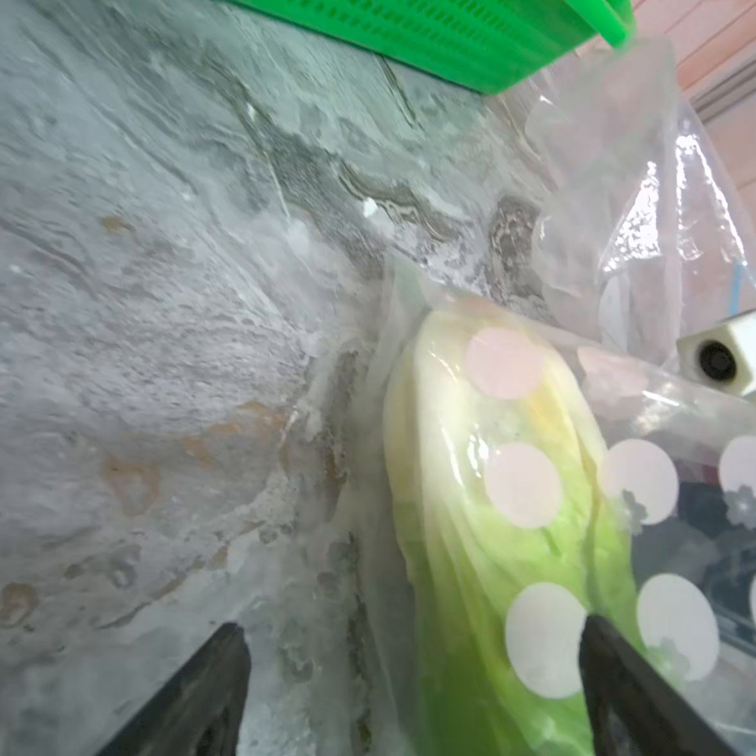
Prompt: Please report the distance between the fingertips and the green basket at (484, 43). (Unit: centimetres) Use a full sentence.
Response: The Euclidean distance from the gripper fingertips to the green basket is 28.8 centimetres.

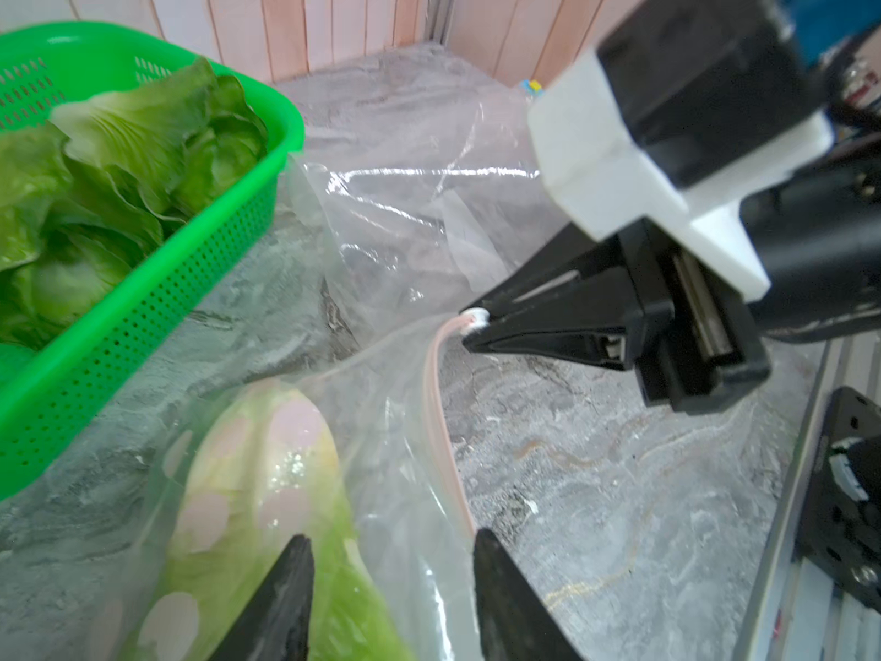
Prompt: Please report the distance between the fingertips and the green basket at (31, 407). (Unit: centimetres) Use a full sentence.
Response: The Euclidean distance from the gripper fingertips to the green basket is 18.5 centimetres.

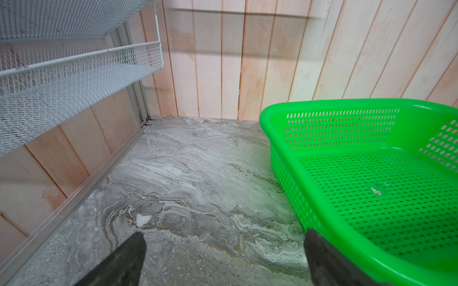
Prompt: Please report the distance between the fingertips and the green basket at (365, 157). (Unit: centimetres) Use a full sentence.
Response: The Euclidean distance from the gripper fingertips to the green basket is 36.8 centimetres.

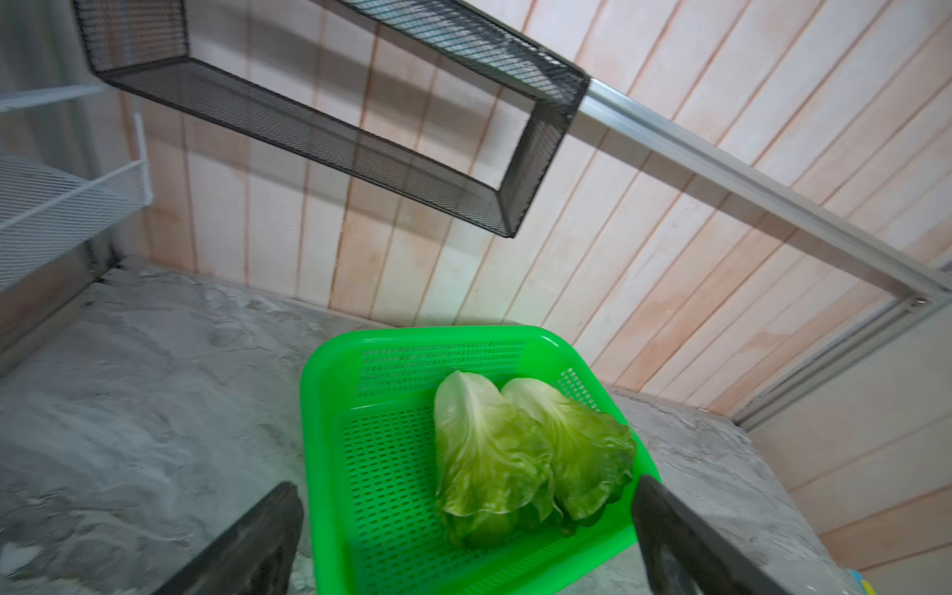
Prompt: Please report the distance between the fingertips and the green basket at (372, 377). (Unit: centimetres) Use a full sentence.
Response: The Euclidean distance from the gripper fingertips to the green basket is 30.8 centimetres.

